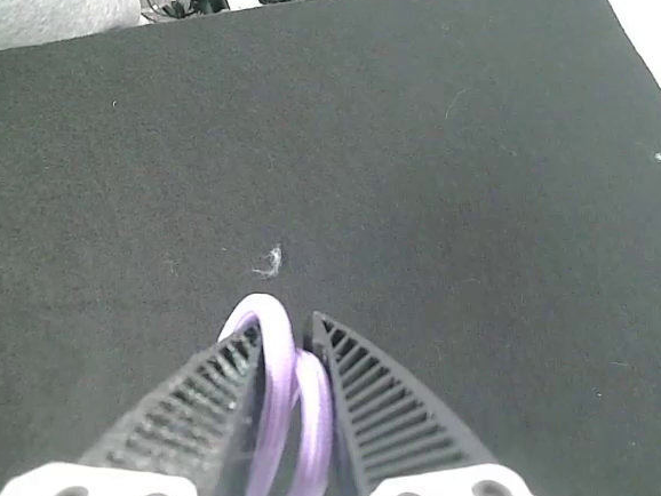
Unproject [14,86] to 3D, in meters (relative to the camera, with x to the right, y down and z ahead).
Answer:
(-0.185, -0.095, 0.303)

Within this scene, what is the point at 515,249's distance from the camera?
0.29 m

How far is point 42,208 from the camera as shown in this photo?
28.6cm

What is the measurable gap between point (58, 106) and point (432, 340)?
0.25 metres

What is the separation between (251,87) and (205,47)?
0.04 meters

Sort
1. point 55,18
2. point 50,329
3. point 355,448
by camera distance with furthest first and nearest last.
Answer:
1. point 55,18
2. point 50,329
3. point 355,448

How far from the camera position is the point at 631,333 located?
0.28 m

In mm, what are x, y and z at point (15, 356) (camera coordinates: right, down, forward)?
(-161, 55, 266)

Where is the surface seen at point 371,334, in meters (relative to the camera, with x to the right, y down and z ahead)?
(0.022, 0.046, 0.277)

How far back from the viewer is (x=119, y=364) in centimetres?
26.7

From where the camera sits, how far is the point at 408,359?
0.902 feet

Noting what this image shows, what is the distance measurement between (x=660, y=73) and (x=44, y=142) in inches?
14.63

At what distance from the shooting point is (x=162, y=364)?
0.27 meters

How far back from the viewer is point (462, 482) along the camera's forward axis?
0.08m

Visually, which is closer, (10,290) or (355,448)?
(355,448)

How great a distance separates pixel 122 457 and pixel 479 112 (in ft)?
0.94

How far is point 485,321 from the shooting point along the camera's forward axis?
0.926 ft

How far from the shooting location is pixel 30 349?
0.27m

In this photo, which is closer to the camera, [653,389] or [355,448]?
[355,448]

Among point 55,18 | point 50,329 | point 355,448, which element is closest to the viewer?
point 355,448

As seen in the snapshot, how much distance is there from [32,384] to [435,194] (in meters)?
0.24
